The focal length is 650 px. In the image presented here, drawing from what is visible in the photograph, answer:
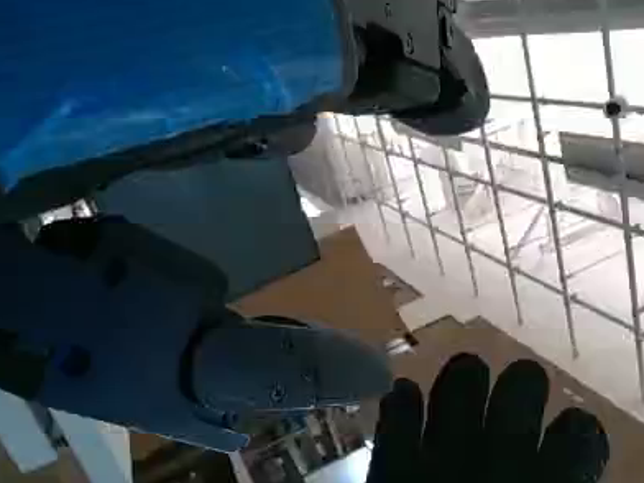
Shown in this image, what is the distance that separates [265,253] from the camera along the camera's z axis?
1280 millimetres

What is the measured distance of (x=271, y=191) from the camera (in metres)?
1.26

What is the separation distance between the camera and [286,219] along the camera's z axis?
4.234 ft

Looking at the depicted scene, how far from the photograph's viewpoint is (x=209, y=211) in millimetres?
1201

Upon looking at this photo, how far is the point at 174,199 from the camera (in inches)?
45.72

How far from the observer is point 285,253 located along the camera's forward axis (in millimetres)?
1303

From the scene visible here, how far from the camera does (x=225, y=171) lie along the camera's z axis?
1202mm
